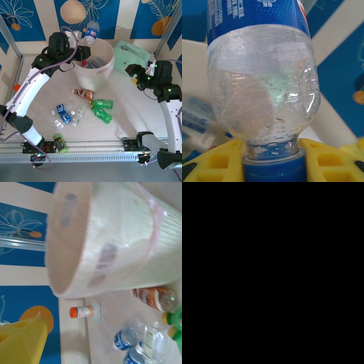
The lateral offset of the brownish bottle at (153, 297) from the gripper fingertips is 0.097 meters right.
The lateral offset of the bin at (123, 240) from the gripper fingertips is 0.011 meters right.
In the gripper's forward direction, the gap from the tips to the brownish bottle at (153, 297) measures 0.264 meters.
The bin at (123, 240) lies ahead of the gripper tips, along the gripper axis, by 0.164 meters.
